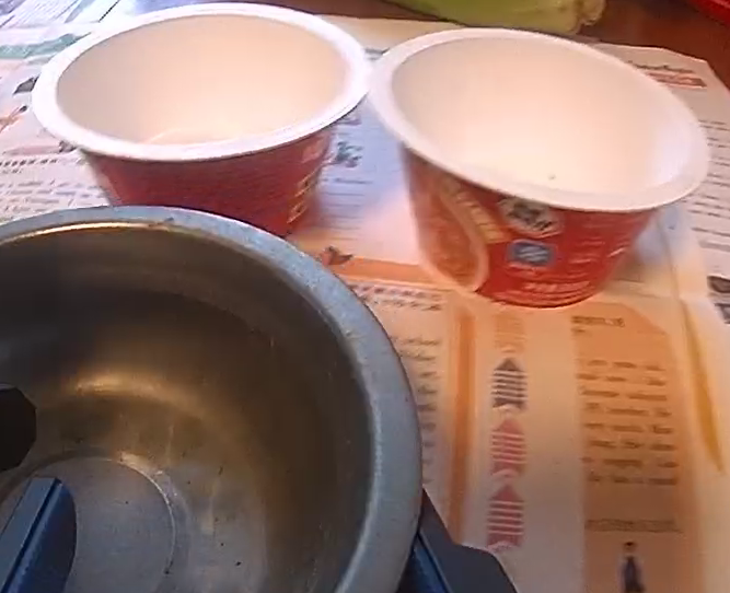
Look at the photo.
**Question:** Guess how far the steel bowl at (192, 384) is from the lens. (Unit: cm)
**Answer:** 15.7 cm

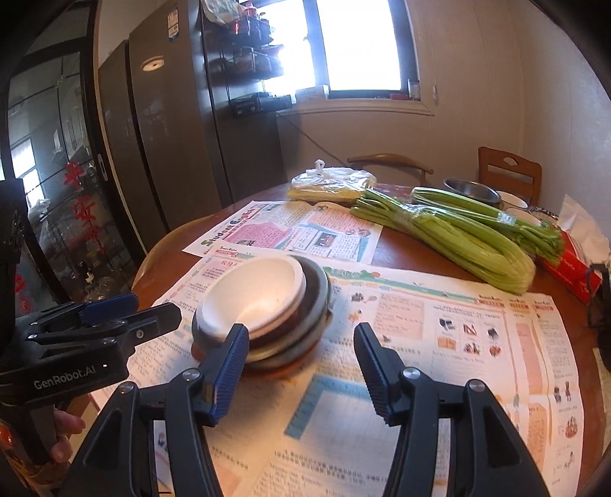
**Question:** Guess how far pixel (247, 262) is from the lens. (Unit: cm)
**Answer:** 24.7 cm

